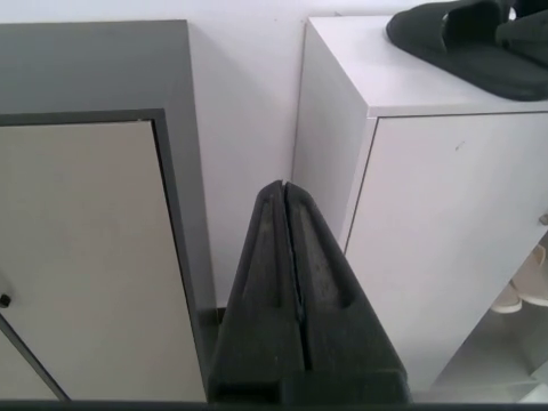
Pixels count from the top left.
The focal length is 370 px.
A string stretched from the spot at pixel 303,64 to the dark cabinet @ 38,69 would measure 33.6 cm.
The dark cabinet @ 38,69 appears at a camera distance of 33.2 cm.
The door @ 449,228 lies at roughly 41.0 cm from the camera.
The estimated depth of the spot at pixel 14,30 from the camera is 42.0 cm.
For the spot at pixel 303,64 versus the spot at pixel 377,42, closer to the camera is the spot at pixel 377,42.
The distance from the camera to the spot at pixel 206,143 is 60.7 cm.
